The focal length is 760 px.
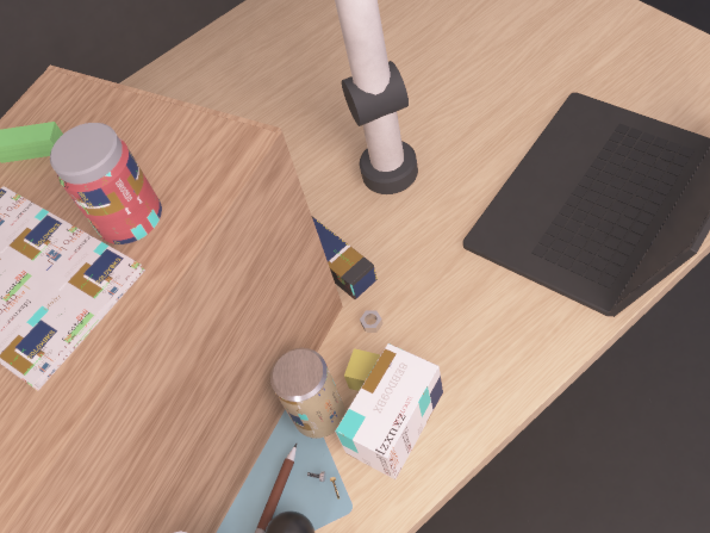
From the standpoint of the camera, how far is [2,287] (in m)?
0.69

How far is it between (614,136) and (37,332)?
828mm

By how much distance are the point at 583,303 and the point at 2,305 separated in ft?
2.21

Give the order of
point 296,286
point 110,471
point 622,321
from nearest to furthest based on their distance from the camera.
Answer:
point 110,471 → point 296,286 → point 622,321

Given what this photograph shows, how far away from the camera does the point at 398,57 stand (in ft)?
4.24

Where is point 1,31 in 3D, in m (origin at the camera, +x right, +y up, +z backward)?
(-0.548, 0.364, -1.180)

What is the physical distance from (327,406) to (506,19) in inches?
30.44

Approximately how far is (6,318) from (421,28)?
0.90 metres

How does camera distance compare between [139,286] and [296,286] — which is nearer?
[139,286]

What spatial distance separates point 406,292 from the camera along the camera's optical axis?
103.5cm

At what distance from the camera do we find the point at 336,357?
1.00m

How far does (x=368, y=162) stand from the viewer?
112.7 cm

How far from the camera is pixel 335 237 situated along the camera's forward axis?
1054 millimetres

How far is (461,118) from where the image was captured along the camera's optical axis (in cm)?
119.2

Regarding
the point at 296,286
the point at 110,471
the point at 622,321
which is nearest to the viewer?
the point at 110,471

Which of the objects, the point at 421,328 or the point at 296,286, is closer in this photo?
the point at 296,286

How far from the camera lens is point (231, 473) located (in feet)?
2.91

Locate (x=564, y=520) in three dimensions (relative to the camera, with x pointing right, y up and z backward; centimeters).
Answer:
(42.6, -51.7, -156.1)

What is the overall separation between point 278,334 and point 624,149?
1.881 feet

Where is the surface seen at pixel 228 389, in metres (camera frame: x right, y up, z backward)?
(-0.136, -0.131, -0.817)

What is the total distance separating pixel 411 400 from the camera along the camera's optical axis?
0.87m

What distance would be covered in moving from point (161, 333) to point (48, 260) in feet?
0.43
